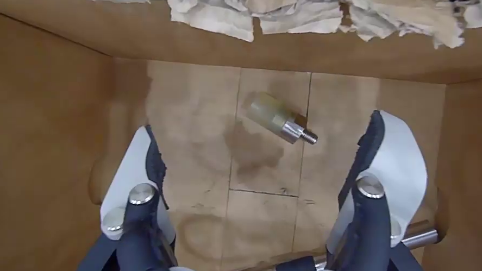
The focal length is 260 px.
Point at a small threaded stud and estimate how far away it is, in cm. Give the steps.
Pixel: (277, 119)
Edge pixels: (246, 98), (317, 140)
Span in the image = √((317 − 246)² + (140 − 98)²) = 82 px
Physical span ≈ 7.0 cm
Distance = focal length × physical span ÷ span in the image = 260 × 7.0 ÷ 82 = 22.2 cm
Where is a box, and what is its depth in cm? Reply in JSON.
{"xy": [28, 142], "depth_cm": 14.5}
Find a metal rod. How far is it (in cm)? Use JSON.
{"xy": [421, 236], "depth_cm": 20.8}
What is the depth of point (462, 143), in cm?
20.6
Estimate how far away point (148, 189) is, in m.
0.087
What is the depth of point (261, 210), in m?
0.225
